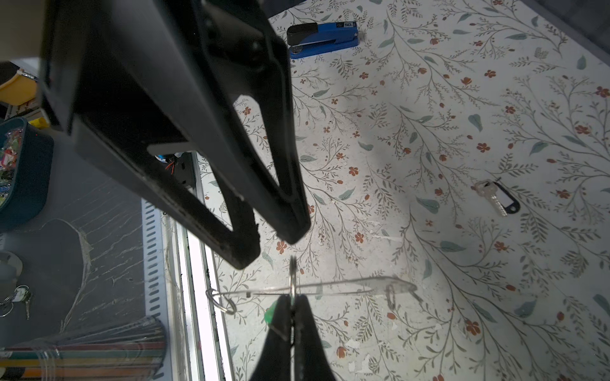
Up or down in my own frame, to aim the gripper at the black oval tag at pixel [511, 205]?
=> Down.
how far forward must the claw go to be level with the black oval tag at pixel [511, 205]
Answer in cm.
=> Approximately 19.0 centimeters.
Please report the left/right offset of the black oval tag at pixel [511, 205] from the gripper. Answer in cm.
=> Right: 30.7 centimeters.
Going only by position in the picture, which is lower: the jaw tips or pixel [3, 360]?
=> Pixel [3, 360].
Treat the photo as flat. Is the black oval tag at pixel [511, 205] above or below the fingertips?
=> Above.
